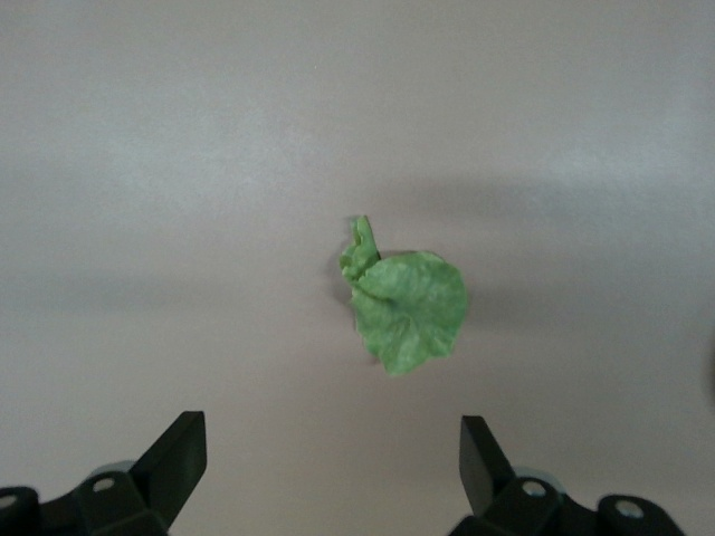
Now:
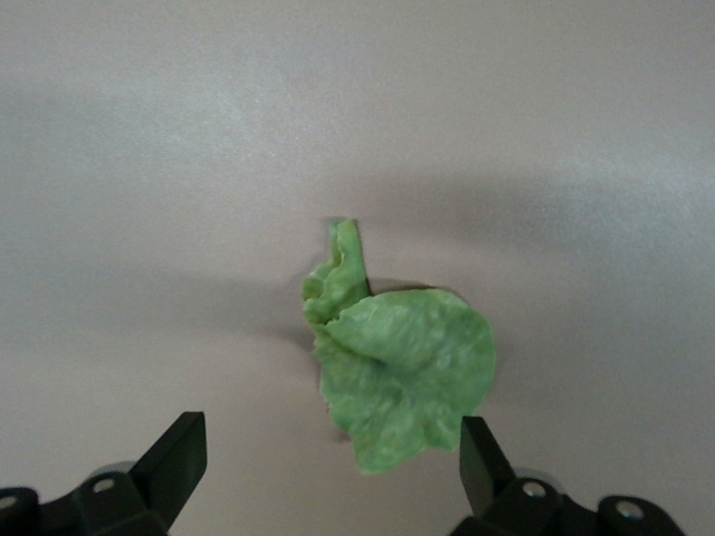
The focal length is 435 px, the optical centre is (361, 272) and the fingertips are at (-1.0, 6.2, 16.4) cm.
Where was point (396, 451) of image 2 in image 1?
[411, 359]
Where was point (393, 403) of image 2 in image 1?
[405, 328]
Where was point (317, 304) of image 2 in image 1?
[350, 270]
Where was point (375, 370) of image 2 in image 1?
[391, 307]
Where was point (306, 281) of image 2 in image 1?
[340, 258]
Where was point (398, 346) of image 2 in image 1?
[403, 289]
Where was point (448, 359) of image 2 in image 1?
[435, 294]
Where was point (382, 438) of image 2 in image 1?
[401, 351]
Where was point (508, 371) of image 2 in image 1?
[476, 300]
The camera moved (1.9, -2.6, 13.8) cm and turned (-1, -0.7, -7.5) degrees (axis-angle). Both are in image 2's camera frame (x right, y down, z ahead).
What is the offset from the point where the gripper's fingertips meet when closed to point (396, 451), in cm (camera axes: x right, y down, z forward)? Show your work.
Same point in image 1: (411, 359)
Lens distortion: small
Without the rotation = (411, 359) rotated by (1, 0.7, 7.5) degrees = (405, 357)
Disparity in y = 357 - 451 = -94 px
Pixels from centre = 357 - 272 = 85 px
Depth = (focal length * move down - pixels from centre * move ahead) / disparity = (435 * (-2.6) - 85 * 13.8) / (-94) = (-1131 - 1173) / (-94) = -2304 / (-94) = 24.5 cm
Right of the camera = (x - centre x) * depth / focal length = (396 - 361) * 24.5 / 435 = 2.0 cm
Down from the camera = (y - centre y) * depth / focal length = (451 - 272) * 24.5 / 435 = 10.1 cm
From the fingertips = (right, down, depth) - fingertips = (2.0, 10.1, 24.5) - (-1.0, 6.2, 16.4) = (3.0, 3.9, 8.1) cm
Between the fingers? no
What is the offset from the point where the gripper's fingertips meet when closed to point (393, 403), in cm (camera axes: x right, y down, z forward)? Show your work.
Same point in image 1: (405, 328)
Lens distortion: small
Without the rotation = (405, 328) rotated by (1, 0.7, 7.5) degrees = (403, 326)
Disparity in y = 326 - 403 = -77 px
Pixels from centre = 326 - 272 = 54 px
Depth = (focal length * move down - pixels from centre * move ahead) / disparity = (435 * (-2.6) - 54 * 13.8) / (-77) = (-1131 - 745.2) / (-77) = -1876.2 / (-77) = 24.4 cm
Right of the camera = (x - centre x) * depth / focal length = (393 - 361) * 24.4 / 435 = 1.8 cm
Down from the camera = (y - centre y) * depth / focal length = (403 - 272) * 24.4 / 435 = 7.3 cm
From the fingertips = (right, down, depth) - fingertips = (1.8, 7.3, 24.4) - (-1.0, 6.2, 16.4) = (2.8, 1.1, 8.0) cm
Between the fingers? no
